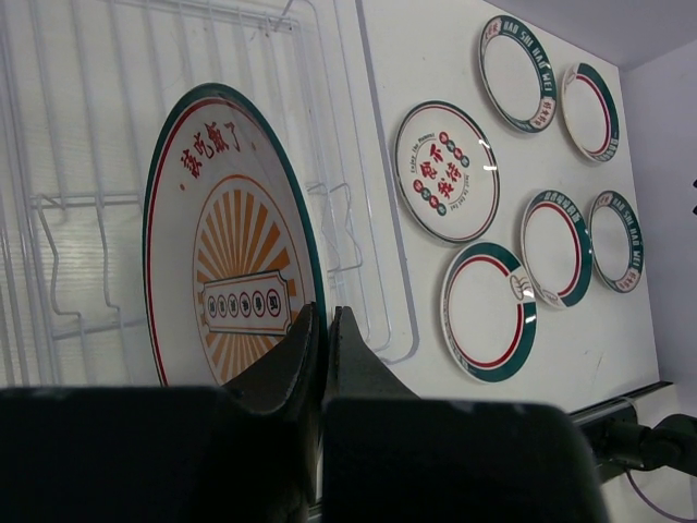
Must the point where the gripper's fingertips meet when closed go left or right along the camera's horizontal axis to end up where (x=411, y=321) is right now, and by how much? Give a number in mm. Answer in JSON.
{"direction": "right", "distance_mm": 87}

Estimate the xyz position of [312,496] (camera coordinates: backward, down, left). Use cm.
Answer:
(-7.7, 4.2, 0.6)

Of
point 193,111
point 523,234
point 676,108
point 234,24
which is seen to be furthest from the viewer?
point 676,108

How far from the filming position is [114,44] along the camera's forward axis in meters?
0.393

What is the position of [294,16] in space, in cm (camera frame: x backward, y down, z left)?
(-50.3, -29.4, 6.2)

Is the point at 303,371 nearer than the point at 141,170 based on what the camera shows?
Yes

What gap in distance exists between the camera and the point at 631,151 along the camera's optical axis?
93.8 cm

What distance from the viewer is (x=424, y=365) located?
1.801 ft

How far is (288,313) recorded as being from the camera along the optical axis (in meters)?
0.170

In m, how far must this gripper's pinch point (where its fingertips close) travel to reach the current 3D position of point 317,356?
0.053

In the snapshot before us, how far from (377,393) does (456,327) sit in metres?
0.535

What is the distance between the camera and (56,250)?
35.1 cm

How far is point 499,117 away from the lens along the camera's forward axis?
0.689 metres

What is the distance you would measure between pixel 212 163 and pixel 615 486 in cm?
90.3

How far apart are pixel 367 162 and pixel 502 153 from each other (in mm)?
272

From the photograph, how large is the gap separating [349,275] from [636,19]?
76.0 cm

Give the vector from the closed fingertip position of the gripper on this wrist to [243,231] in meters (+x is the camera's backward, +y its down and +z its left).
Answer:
(-0.038, -0.032, 0.040)

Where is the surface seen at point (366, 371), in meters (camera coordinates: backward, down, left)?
(-0.088, 0.022, -0.004)

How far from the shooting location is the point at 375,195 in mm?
538

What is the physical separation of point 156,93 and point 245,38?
124 millimetres

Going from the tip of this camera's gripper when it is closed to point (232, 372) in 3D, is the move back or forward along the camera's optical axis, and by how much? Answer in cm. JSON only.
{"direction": "forward", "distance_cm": 5.0}

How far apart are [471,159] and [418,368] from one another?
12.62 inches

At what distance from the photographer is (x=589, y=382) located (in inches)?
29.29

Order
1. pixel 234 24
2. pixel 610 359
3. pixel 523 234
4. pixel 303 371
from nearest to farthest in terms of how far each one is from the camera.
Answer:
pixel 303 371, pixel 234 24, pixel 523 234, pixel 610 359

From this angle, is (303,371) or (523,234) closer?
(303,371)

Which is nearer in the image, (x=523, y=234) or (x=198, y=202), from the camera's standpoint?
(x=198, y=202)

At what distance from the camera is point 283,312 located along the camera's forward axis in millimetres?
172
